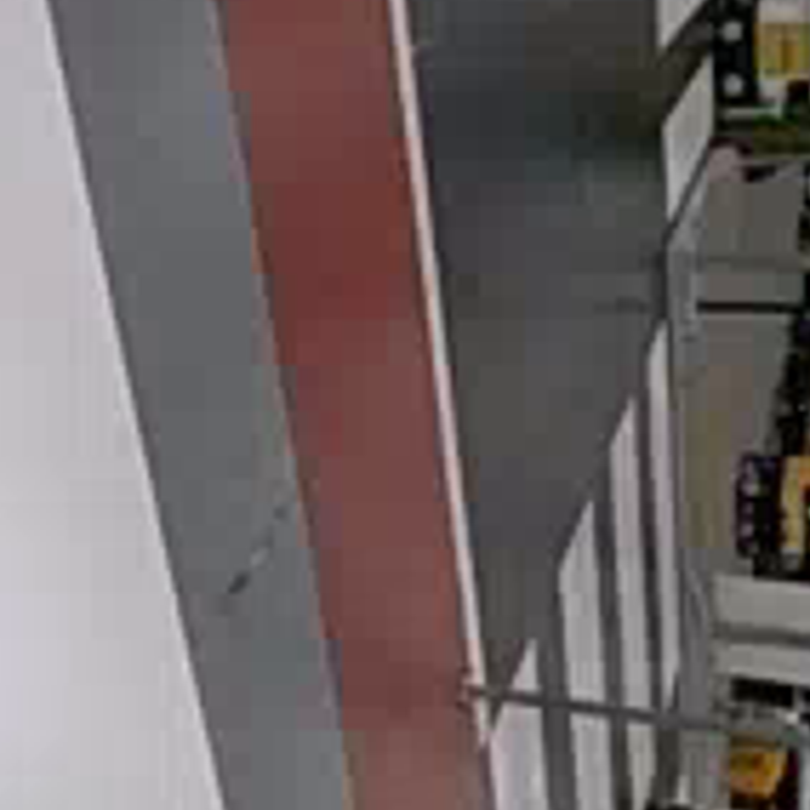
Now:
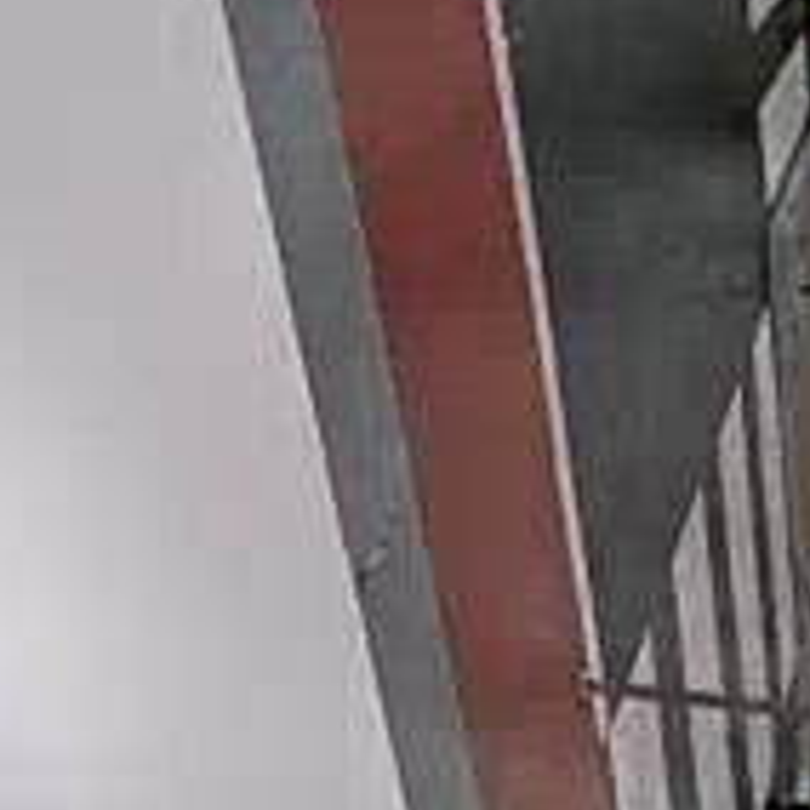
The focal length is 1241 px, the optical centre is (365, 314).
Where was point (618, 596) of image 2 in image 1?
[504, 601]
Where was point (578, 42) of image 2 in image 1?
[485, 54]
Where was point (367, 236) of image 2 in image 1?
[262, 240]
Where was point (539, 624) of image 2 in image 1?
[423, 629]
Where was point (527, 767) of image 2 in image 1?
[406, 770]
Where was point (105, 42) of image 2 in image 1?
out of view
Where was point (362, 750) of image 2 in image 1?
[182, 768]
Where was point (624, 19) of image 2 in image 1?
[532, 33]
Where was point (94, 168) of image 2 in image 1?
out of view
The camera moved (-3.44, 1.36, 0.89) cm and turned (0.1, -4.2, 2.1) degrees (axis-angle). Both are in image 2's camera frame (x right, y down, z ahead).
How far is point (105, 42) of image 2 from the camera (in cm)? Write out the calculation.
In image 1: out of view, so can't triangulate
Depth ≈ 42.0 cm
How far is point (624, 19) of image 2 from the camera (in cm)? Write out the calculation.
In image 1: (532, 33)
Lens distortion: small
With the camera's turn undone = (532, 33) rotated by (-0.1, 4.2, -2.1) degrees = (615, 24)
Disparity in x = 615 - 624 = -9 px, too small to triangulate
Depth ≈ 418.3 cm
